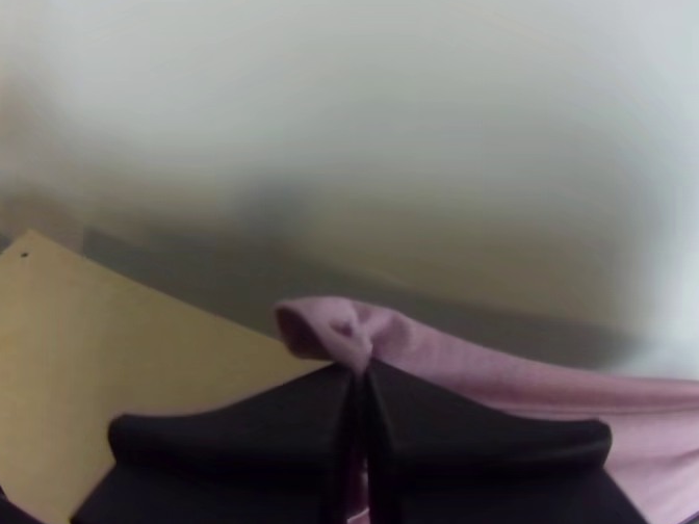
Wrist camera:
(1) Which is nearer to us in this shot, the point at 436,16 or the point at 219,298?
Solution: the point at 436,16
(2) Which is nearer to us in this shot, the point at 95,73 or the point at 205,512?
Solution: the point at 205,512
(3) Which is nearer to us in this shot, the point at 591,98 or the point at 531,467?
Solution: the point at 531,467
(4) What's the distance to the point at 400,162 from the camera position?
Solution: 10.9 in
